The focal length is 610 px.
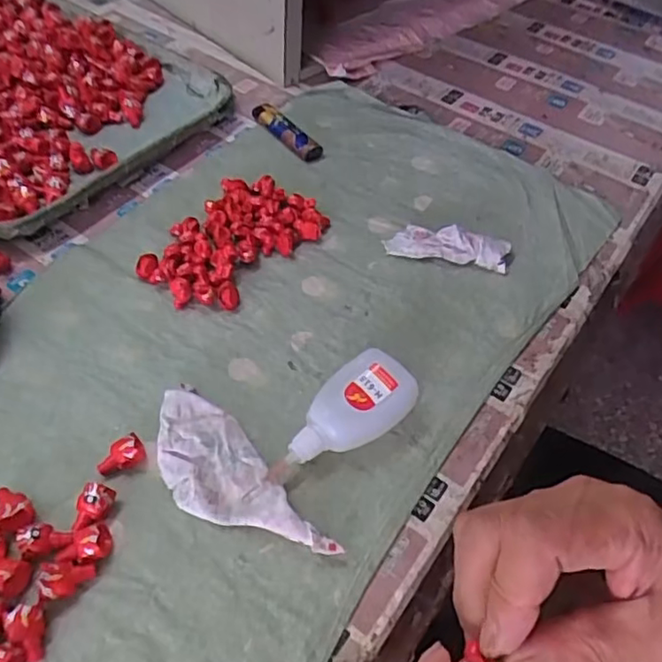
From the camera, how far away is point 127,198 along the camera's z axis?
1.554ft

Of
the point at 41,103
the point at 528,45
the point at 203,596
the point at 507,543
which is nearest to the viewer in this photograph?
the point at 507,543

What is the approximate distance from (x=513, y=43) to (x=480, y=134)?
0.596ft

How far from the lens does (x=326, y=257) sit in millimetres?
445

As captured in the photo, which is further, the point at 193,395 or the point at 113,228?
the point at 113,228

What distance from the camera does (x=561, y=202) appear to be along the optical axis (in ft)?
1.601

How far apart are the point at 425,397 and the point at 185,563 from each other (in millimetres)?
166

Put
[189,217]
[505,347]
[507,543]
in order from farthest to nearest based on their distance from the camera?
[189,217]
[505,347]
[507,543]

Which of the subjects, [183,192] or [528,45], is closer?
[183,192]

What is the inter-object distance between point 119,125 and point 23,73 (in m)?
0.093

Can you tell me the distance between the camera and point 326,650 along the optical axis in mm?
284

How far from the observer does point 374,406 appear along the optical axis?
0.340 meters

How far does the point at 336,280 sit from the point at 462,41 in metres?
0.391

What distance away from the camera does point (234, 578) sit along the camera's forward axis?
11.89 inches

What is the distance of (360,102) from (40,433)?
1.324 feet

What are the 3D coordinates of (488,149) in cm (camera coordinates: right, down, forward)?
(13.7, -15.8, 52.9)

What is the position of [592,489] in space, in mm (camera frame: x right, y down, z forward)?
(111, 67, 258)

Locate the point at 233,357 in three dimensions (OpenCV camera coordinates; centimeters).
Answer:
(-6.2, 1.7, 38.4)

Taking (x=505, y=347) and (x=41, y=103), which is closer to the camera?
(x=505, y=347)

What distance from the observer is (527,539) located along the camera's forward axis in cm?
22.8

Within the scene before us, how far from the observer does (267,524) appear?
0.310m

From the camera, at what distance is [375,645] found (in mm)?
289

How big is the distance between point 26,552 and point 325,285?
0.240 metres
